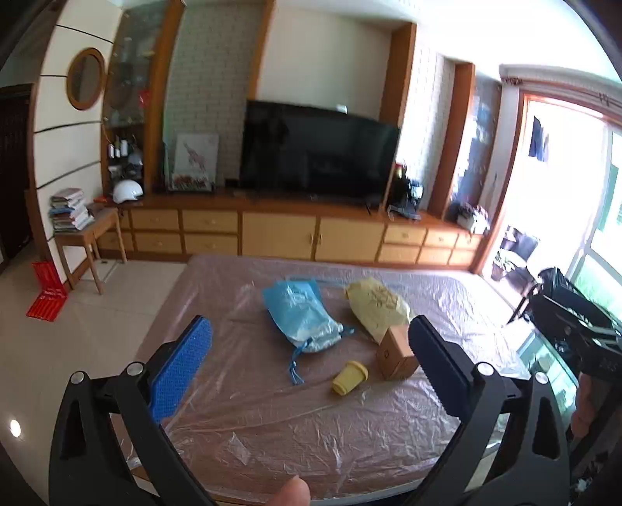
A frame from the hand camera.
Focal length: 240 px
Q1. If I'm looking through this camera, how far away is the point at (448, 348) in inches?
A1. 2.9 inches

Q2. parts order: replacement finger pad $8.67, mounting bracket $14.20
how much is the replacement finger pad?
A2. The replacement finger pad costs $8.67.

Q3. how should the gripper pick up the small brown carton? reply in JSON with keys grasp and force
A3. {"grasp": "close the jaws on two opposite sides", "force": "light, so the cardboard isn't crushed"}

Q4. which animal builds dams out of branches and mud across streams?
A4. The beaver

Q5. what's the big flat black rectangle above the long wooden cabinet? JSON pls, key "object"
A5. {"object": "television"}

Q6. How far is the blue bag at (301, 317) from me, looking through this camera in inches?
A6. 12.8 inches

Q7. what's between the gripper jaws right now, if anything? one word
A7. Nothing

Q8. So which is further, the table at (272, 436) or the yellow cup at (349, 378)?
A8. The yellow cup

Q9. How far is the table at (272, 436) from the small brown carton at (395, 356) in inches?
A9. 7.2 inches

